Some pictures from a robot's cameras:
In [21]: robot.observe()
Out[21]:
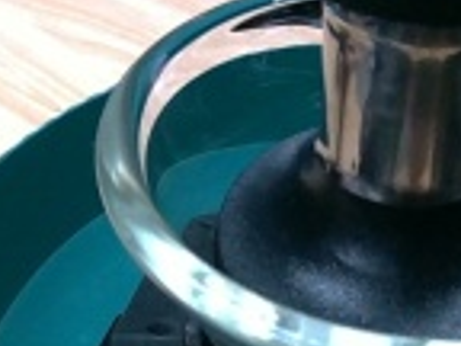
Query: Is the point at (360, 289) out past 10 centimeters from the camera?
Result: No
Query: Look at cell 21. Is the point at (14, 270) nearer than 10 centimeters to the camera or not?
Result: No
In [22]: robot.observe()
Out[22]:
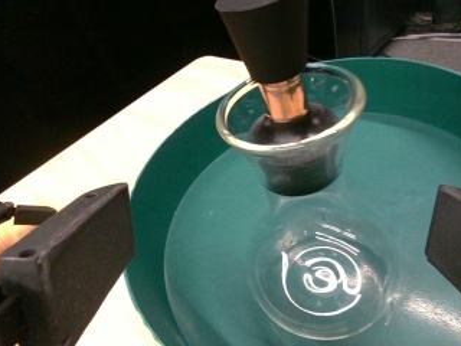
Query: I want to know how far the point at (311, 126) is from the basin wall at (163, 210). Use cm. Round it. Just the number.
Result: 20
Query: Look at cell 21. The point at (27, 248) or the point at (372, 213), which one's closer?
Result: point at (372, 213)
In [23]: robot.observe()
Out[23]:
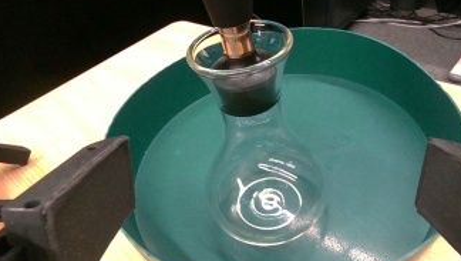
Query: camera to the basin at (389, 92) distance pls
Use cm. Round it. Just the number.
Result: 30
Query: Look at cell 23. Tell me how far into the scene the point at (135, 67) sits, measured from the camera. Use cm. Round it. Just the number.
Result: 54
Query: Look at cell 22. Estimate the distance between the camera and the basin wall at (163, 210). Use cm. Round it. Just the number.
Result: 28
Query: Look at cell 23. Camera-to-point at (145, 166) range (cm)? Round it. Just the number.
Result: 31
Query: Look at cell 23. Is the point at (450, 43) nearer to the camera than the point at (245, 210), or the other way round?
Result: point at (245, 210)
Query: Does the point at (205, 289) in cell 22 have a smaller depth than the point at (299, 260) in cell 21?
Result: No
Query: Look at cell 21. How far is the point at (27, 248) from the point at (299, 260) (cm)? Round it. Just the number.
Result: 25
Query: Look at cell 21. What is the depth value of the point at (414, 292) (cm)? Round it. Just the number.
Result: 6
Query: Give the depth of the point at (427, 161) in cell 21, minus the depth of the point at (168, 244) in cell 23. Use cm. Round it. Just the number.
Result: -18
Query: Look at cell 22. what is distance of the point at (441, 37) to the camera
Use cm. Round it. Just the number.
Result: 155
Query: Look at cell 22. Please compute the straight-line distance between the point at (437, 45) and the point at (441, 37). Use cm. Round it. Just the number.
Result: 8
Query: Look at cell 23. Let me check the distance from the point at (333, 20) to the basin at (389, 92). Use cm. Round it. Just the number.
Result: 140
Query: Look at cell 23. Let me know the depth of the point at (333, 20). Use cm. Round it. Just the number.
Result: 155
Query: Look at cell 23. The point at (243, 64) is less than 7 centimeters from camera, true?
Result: No
